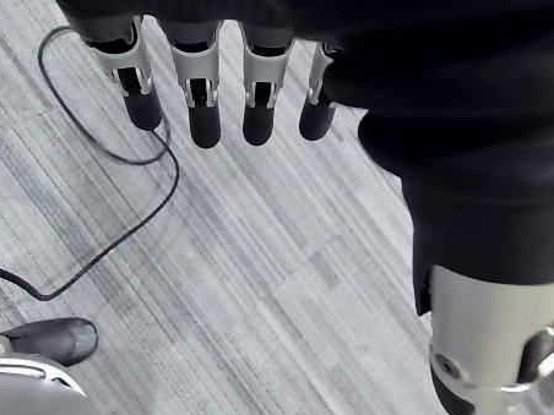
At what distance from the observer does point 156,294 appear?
59.4 cm

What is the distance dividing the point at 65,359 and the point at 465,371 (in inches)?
22.37

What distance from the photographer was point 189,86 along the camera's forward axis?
0.15 m

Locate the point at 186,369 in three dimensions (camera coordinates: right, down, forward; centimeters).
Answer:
(-14.1, 25.1, 59.3)

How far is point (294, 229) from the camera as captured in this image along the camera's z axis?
688mm

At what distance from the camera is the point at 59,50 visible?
59.5cm

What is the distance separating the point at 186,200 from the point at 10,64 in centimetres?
34.4

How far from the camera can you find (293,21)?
0.07 meters

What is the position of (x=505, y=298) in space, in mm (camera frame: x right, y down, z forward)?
(40, 16, 67)

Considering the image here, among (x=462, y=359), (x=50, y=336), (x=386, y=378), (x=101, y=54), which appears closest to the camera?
(x=462, y=359)

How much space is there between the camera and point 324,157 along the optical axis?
73.7 centimetres

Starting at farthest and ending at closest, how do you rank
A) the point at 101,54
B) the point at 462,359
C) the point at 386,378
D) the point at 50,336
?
the point at 386,378 > the point at 50,336 > the point at 101,54 > the point at 462,359

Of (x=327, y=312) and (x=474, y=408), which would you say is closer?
(x=474, y=408)

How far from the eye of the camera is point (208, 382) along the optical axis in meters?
0.60

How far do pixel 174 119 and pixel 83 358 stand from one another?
0.40 meters

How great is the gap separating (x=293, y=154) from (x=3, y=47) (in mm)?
507

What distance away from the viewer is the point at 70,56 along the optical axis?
60.0 centimetres

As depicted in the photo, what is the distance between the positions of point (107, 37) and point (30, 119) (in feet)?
1.88

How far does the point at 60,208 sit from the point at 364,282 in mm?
537

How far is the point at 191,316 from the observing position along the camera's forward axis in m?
0.61

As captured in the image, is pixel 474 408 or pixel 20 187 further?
pixel 20 187

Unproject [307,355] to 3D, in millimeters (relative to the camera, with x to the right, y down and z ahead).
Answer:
(51, 256, 659)

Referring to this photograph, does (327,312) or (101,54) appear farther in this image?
(327,312)
